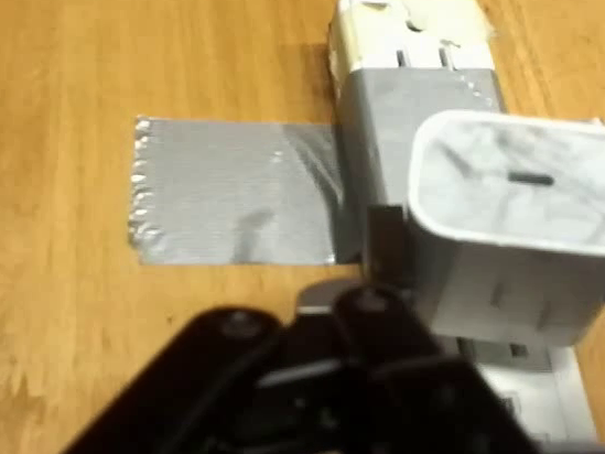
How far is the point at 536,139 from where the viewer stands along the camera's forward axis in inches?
5.82

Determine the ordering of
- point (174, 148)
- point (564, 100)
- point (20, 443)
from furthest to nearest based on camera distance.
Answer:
1. point (564, 100)
2. point (174, 148)
3. point (20, 443)

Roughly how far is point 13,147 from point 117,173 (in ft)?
0.10

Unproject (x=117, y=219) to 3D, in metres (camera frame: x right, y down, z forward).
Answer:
(-0.050, -0.002, 0.226)

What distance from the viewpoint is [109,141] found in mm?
238

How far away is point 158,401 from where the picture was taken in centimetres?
10.1

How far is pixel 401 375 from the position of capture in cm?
9.6

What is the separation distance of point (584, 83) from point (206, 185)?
5.22 inches

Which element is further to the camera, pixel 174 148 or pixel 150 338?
pixel 174 148

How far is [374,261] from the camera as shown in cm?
15.1

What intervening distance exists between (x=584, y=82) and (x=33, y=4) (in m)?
0.18

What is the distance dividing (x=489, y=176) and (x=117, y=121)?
13.2 centimetres

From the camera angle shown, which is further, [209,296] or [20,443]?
[209,296]

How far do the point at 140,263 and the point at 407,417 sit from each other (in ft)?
0.47

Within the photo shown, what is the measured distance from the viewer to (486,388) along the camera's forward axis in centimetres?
9.1

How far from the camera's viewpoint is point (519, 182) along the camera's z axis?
0.14 meters

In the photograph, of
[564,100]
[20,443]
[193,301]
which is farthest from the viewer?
[564,100]

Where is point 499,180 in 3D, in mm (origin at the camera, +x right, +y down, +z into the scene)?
(36, -9, 144)

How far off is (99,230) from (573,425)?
0.433 ft

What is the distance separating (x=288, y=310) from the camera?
217 millimetres

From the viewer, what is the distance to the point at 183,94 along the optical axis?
24.8 centimetres

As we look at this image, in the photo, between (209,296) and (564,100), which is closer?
(209,296)

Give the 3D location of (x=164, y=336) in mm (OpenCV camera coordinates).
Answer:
(-35, 28, 212)
